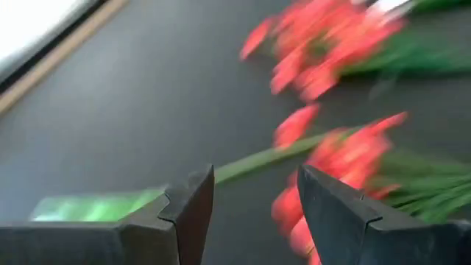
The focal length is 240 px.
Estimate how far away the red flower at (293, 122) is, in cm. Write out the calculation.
True size ≈ 1.9 cm
Edges: (288, 117), (303, 132)
Size in pixels = √((303 − 288)² + (132 − 117)²) = 21 px
Distance from the camera = focal length × true size / size in pixels = 240 × 1.9 / 21 = 21.7 cm
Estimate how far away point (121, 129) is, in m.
0.27
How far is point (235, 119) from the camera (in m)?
0.26
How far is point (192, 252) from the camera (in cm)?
7.3
